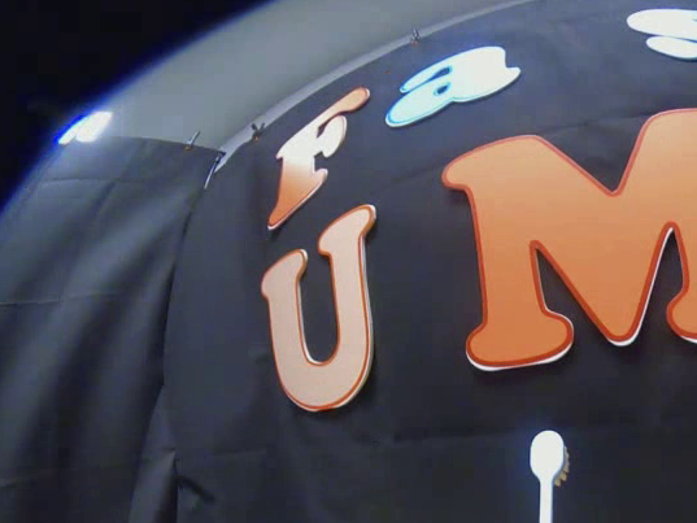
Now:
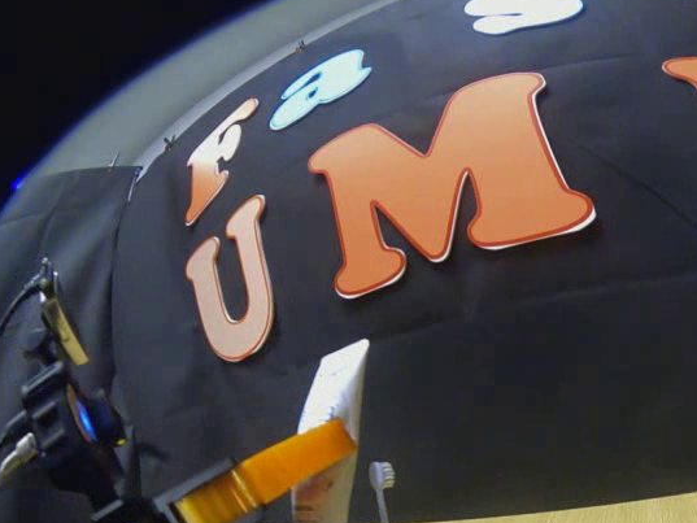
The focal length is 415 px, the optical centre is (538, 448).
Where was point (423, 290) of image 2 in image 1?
[591, 377]
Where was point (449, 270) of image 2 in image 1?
[630, 358]
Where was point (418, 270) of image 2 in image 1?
[587, 350]
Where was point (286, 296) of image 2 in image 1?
[389, 344]
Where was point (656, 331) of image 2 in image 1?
out of view
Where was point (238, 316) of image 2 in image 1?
[322, 355]
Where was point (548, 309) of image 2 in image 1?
out of view
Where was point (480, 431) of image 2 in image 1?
out of view
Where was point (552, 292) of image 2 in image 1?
out of view
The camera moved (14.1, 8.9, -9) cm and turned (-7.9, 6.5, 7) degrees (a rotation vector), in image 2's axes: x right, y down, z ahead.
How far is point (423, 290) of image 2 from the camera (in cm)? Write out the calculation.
In image 1: (591, 377)
Lens distortion: too large to triangulate
Depth: about 47.1 cm
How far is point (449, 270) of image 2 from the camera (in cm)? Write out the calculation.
In image 1: (630, 358)
Lens distortion: too large to triangulate
Depth: about 45.4 cm
